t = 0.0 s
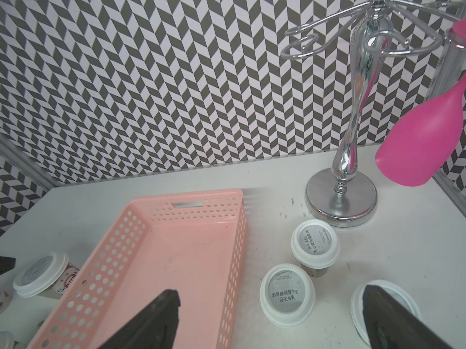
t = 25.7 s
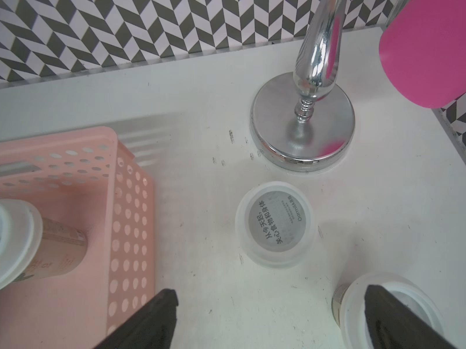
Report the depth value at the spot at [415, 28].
approx. 5.2 inches
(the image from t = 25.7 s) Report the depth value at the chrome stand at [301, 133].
approx. 10.1 inches
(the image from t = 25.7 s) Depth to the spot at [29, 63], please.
approx. 14.0 inches
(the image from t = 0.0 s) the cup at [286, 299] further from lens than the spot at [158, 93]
no
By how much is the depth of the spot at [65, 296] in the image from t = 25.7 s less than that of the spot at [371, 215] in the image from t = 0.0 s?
4.6 inches
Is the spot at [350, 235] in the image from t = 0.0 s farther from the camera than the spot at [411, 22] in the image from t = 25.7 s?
yes
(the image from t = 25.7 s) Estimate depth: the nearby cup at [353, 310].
approx. 5.2 inches
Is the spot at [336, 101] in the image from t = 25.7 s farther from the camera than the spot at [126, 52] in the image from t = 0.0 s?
no
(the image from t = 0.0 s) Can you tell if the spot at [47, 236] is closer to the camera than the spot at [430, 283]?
no
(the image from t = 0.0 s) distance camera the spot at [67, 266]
approx. 15.9 inches
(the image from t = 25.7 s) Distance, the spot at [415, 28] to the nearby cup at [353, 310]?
approx. 8.0 inches
